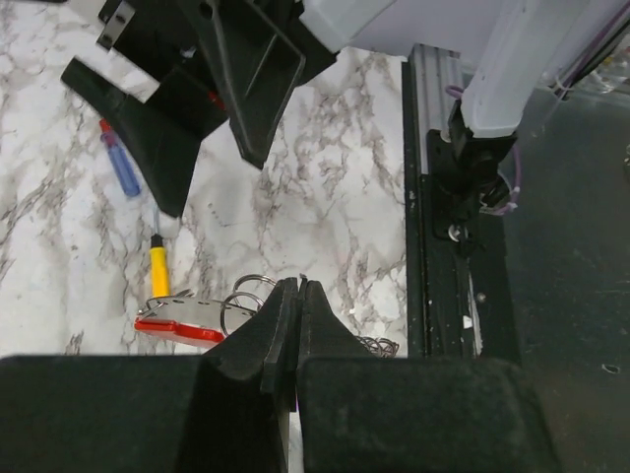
Is the spot at pixel (x=582, y=263) or is the spot at pixel (x=186, y=242) the farther one from the camera? The spot at pixel (x=582, y=263)
Is the spot at pixel (x=504, y=263) or is the spot at pixel (x=91, y=206) the farther one from the camera? The spot at pixel (x=504, y=263)
Is the spot at pixel (x=333, y=26) or is the spot at pixel (x=567, y=224) the farther one from the camera? The spot at pixel (x=567, y=224)
Compute the depth of the spot at pixel (x=456, y=22) in camera coordinates. [centimetres] 68.0 cm
